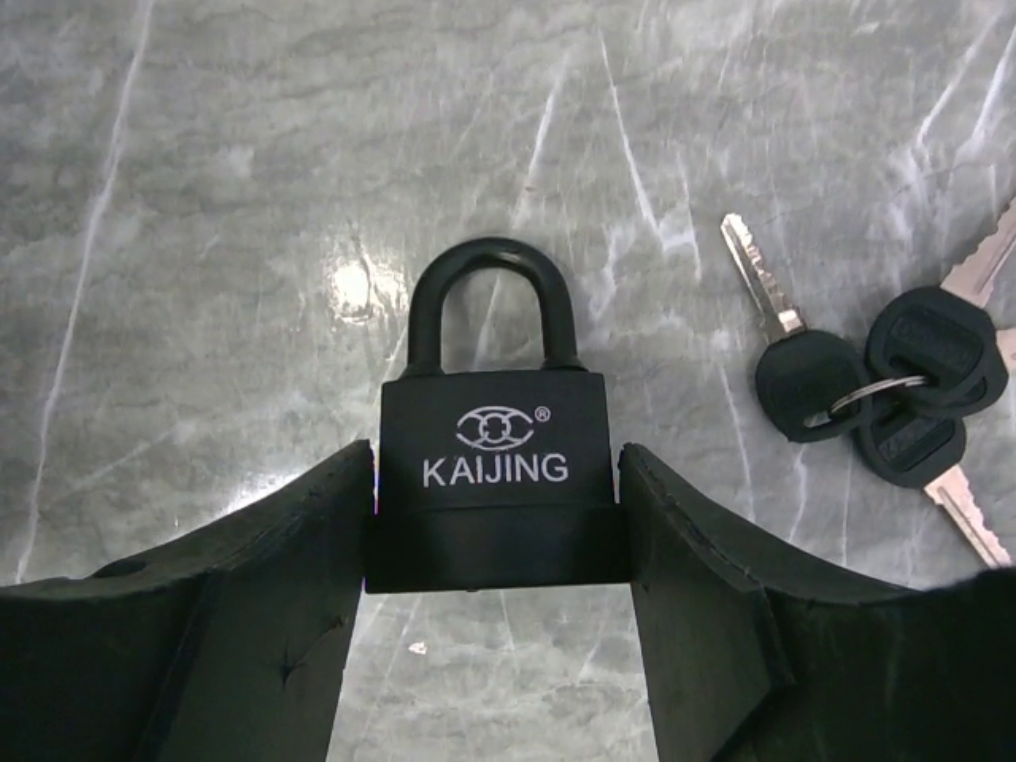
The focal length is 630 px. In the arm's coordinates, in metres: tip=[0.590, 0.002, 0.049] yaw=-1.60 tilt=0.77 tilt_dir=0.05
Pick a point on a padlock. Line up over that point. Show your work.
Padlock: pixel (496, 467)
Where the gripper would land: (497, 454)
Error right in the picture ≈ 0.002 m
Error up in the picture ≈ 0.001 m
Picture right, in the arm's axes = (cos(yaw), sin(yaw)) = (cos(-1.60), sin(-1.60)) = (-0.029, -1.000)
Picture up, in the arm's axes = (-sin(yaw), cos(yaw)) = (1.000, -0.029)
Move = error right · picture right + error up · picture up = 0.002 · (-0.029, -1.000) + 0.001 · (1.000, -0.029) = (0.001, -0.002) m
New position = tip + move = (0.590, 0.002) + (0.001, -0.002) = (0.591, 0.000) m
Distance to move = √(0.001² + (-0.002)²) = 0.002 m
Lined up before the move (within 0.02 m)? 0.002 < 0.02, so yes
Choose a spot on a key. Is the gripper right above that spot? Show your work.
Key: pixel (805, 369)
Where the gripper would land: (497, 454)
Error right in the picture ≈ 0.078 m
Error up in the picture ≈ 0.019 m
Picture right, in the arm's axes = (cos(yaw), sin(yaw)) = (cos(-1.60), sin(-1.60)) = (-0.029, -1.000)
Picture up, in the arm's axes = (-sin(yaw), cos(yaw)) = (1.000, -0.029)
Move = error right · picture right + error up · picture up = 0.078 · (-0.029, -1.000) + 0.019 · (1.000, -0.029) = (0.017, -0.079) m
New position = tip + move = (0.590, 0.002) + (0.017, -0.079) = (0.607, -0.077) m
Distance to move = √(0.017² + (-0.079)²) = 0.081 m
Lined up (within 0.02 m)? 0.081 ≥ 0.02, so no
